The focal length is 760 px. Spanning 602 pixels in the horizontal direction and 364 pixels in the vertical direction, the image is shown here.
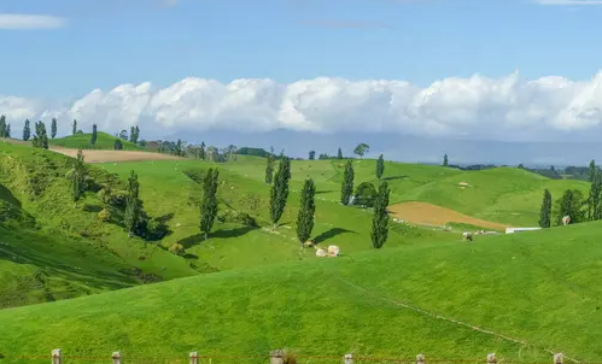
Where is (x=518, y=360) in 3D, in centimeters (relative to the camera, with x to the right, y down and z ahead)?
(1059, 874, 3687)

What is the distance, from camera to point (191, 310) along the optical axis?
44.7 m

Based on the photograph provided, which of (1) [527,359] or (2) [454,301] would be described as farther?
(2) [454,301]

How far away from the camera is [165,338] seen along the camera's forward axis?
4031 cm

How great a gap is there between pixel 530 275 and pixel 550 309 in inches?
235

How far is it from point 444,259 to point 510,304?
9.63m

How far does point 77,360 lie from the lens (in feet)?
121

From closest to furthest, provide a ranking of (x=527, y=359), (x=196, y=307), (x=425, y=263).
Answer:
(x=527, y=359), (x=196, y=307), (x=425, y=263)

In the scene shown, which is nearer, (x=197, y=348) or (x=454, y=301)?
(x=197, y=348)

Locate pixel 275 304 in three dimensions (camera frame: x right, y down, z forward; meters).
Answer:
(-1.51, 7.34, 45.67)

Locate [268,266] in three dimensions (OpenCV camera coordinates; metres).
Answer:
(-2.44, 6.38, 57.17)

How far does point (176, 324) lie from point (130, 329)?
98.2 inches

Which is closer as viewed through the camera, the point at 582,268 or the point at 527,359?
the point at 527,359

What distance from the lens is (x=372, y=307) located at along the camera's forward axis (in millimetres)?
44708

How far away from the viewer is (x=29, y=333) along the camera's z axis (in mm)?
40437

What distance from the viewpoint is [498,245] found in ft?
191

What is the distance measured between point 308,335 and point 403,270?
13434 millimetres

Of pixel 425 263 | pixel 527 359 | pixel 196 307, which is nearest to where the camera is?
pixel 527 359

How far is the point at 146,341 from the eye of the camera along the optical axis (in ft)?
131

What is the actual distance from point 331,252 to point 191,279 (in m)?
19.1

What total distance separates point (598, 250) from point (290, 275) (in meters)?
22.1

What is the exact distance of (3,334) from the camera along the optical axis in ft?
132

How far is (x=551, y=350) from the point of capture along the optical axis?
38.0 meters
